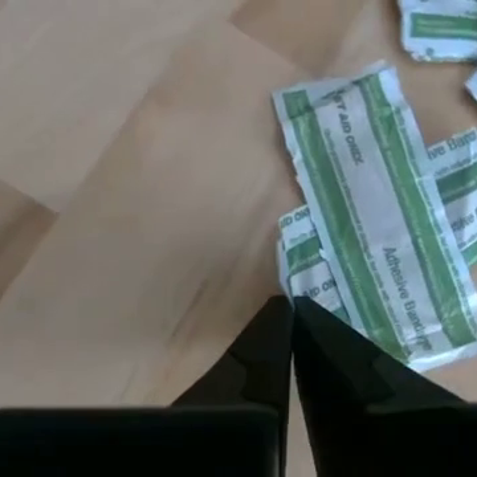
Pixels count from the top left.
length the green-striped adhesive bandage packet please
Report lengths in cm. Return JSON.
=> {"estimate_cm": 8.3}
